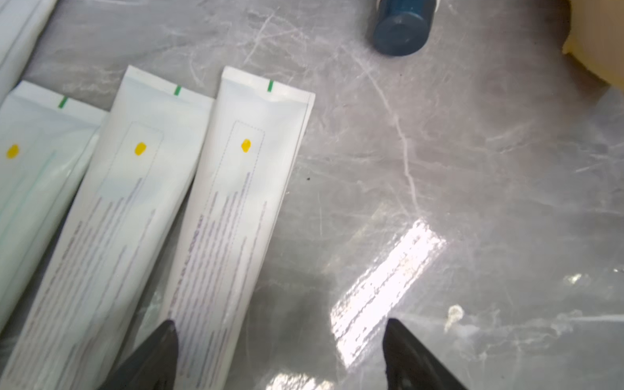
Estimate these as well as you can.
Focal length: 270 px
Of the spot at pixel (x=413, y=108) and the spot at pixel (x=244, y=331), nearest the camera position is the spot at pixel (x=244, y=331).
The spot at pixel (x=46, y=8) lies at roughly 0.112 meters from the camera.
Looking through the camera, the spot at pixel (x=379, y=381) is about 0.135 meters away.
